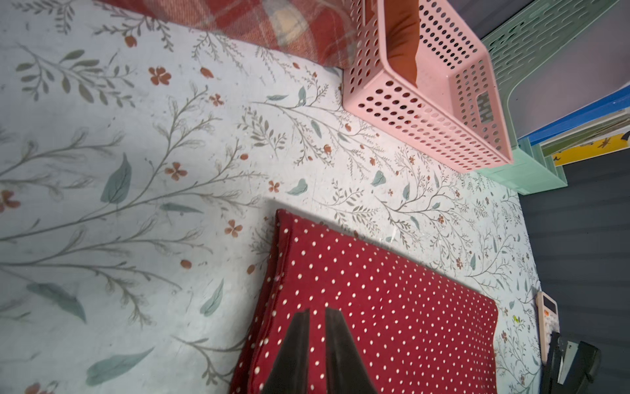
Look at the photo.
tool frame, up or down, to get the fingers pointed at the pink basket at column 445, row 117 up
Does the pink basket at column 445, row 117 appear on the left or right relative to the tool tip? right
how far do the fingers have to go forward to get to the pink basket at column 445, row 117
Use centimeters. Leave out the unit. 24.6
